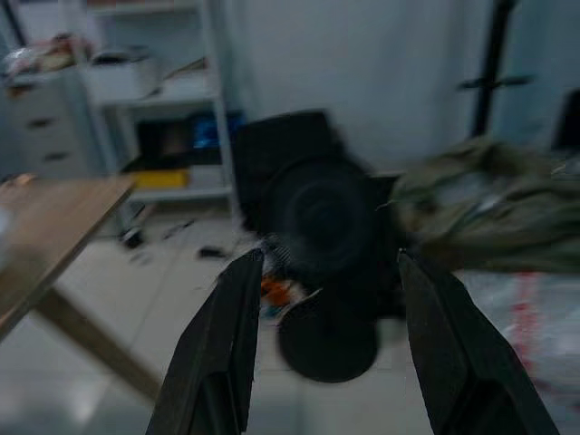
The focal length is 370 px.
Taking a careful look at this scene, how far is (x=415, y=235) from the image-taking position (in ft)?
3.11

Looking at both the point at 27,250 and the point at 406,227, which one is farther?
the point at 406,227

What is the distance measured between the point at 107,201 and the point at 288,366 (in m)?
0.71

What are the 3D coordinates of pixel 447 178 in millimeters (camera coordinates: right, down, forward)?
(453, -102, 1059)

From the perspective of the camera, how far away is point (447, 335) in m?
0.08

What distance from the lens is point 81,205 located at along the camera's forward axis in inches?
20.56

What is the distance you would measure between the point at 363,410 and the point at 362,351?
16.7cm

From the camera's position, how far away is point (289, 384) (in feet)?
3.18

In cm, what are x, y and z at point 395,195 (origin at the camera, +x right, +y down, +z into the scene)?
(29.0, -5.0, 101.2)

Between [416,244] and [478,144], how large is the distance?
14.39 inches

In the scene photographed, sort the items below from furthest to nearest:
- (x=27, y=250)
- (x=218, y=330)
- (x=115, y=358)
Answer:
(x=115, y=358) > (x=27, y=250) > (x=218, y=330)

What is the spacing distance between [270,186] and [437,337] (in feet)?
2.60

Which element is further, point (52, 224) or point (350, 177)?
point (350, 177)

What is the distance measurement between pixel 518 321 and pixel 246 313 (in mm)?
921

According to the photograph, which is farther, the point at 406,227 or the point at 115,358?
the point at 406,227

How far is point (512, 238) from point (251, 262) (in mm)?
945

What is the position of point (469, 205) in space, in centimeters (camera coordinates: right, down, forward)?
(44.8, -2.0, 91.5)

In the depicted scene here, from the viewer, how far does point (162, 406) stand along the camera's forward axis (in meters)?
0.06

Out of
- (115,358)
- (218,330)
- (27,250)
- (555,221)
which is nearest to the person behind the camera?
(218,330)

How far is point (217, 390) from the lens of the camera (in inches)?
2.73

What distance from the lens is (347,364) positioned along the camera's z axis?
99.1cm

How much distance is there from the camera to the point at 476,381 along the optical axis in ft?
0.23

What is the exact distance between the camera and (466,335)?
0.08 metres
